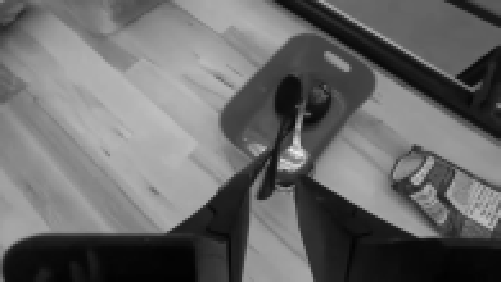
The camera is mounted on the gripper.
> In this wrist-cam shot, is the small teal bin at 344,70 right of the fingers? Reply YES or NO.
YES
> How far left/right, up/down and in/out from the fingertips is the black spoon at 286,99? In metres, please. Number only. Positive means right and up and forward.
0.029, 0.000, 0.194
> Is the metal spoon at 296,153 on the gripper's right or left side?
right
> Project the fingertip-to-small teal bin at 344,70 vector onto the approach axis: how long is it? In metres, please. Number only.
0.198
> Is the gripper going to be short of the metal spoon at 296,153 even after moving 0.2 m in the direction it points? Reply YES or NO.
NO
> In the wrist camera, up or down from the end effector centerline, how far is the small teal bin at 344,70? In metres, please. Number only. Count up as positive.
0.031
